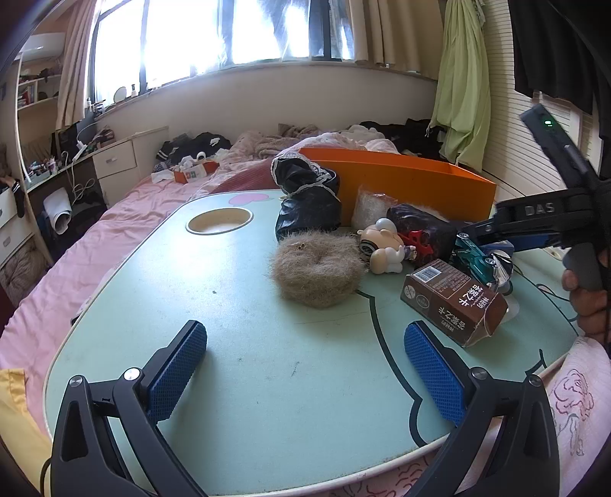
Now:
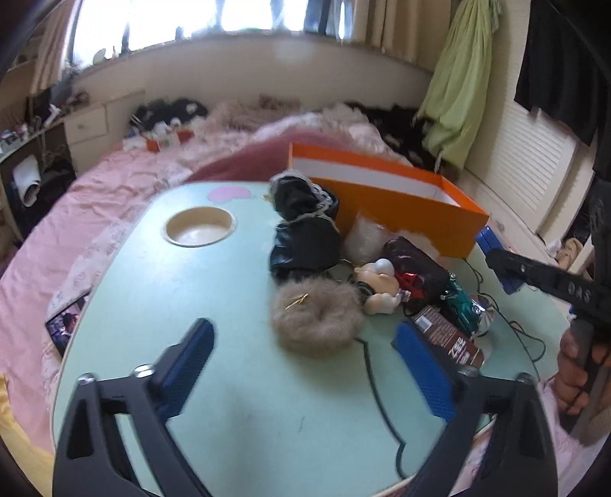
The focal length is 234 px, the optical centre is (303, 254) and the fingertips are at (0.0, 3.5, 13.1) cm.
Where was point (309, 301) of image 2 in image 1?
[307, 248]
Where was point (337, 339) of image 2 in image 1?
[333, 276]
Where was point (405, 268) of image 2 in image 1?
[410, 227]
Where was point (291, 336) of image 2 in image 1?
[287, 277]
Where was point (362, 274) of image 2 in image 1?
[365, 234]
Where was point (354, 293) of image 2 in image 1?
[353, 243]
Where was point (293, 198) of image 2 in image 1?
[292, 171]
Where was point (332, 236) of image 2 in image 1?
[331, 202]
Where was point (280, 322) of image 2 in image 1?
[277, 267]
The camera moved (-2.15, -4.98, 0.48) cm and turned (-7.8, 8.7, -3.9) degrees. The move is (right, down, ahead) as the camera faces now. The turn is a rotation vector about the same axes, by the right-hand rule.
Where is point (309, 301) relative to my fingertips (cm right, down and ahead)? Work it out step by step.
Same point in image 1: (307, 248)
Lens distortion: small
Corrected for the turn = (307, 248) rotated by (7.8, -8.7, 3.9) degrees = (273, 215)
Shift in y = 215 - 301 = -86 px
Pixels from centre = 215 - 254 = -39 px
Depth = (focal length × move down - pixels from centre × move ahead) / shift = (234 × (-4.98) - (-39) × 0.48) / (-86) = (-1165.32 - (-18.72)) / (-86) = -1146.6 / (-86) = 13.3 cm
Right of the camera = (x - centre x) × depth / focal length = (309 - 303) × 13.3 / 234 = 0.3 cm
Down from the camera = (y - centre y) × depth / focal length = (301 - 254) × 13.3 / 234 = 2.7 cm
From the fingertips = (right, down, depth) - fingertips = (0.3, 2.7, 13.3) - (0.0, 3.5, 13.1) = (0.3, -0.8, 0.2) cm
Is that point where the fingertips would close? maybe
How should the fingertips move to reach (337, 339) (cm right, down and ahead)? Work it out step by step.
Same point in image 1: (333, 276)
Lens distortion: small
Corrected for the turn = (333, 276) rotated by (7.8, -8.7, 3.9) degrees = (297, 245)
Shift in y = 245 - 339 = -94 px
Pixels from centre = 245 - 254 = -9 px
Depth = (focal length × move down - pixels from centre × move ahead) / shift = (234 × (-4.98) - (-9) × 0.48) / (-94) = (-1165.32 - (-4.32)) / (-94) = -1161 / (-94) = 12.4 cm
Right of the camera ≈ 1.9 cm
Down from the camera ≈ 4.7 cm
From the fingertips = (right, down, depth) - fingertips = (1.9, 4.7, 12.4) - (0.0, 3.5, 13.1) = (1.9, 1.2, -0.7) cm
Is that point where the fingertips would close? maybe
